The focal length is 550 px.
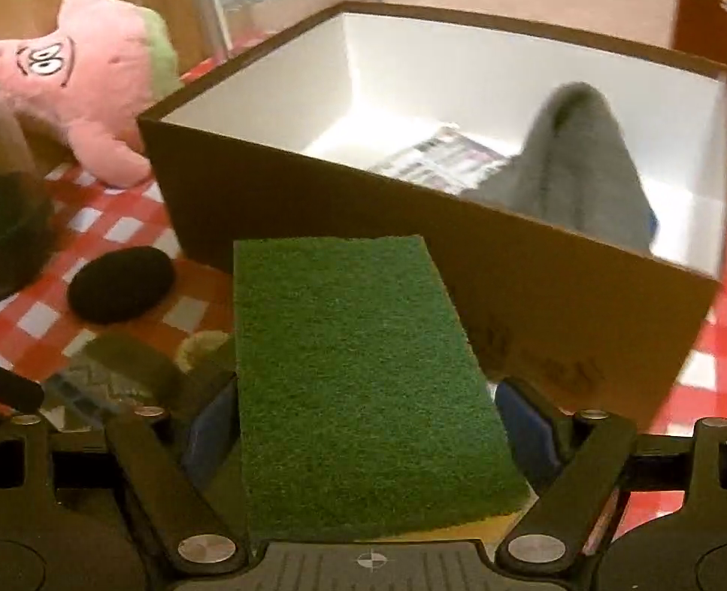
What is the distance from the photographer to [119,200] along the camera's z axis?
46.9 centimetres

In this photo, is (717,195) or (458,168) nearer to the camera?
(717,195)

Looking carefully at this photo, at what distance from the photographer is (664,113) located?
367 mm

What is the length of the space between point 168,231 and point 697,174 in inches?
16.73

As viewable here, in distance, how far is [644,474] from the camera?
8.5 centimetres

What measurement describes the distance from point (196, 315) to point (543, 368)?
22.3 cm

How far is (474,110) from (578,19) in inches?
9.32

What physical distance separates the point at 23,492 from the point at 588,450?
0.084m

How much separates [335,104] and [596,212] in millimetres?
287

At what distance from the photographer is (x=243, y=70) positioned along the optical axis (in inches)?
15.38

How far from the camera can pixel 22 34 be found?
1.436ft

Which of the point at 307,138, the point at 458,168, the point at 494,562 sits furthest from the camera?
the point at 307,138

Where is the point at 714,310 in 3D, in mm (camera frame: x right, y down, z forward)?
(228, 14, 316)

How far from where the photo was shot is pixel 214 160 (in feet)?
0.996

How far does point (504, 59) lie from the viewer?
414 mm

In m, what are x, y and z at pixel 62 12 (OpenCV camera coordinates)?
(-0.303, -0.276, 0.451)

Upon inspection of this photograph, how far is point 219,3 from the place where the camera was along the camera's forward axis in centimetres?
54.2

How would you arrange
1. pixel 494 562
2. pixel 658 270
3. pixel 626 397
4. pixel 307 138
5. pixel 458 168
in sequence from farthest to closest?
pixel 307 138
pixel 458 168
pixel 626 397
pixel 658 270
pixel 494 562

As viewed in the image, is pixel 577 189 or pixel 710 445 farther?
pixel 577 189

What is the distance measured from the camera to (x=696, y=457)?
74mm

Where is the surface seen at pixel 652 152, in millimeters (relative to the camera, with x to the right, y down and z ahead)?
(230, -110, 395)

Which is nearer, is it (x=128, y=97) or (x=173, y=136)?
(x=173, y=136)

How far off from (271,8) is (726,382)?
570 mm
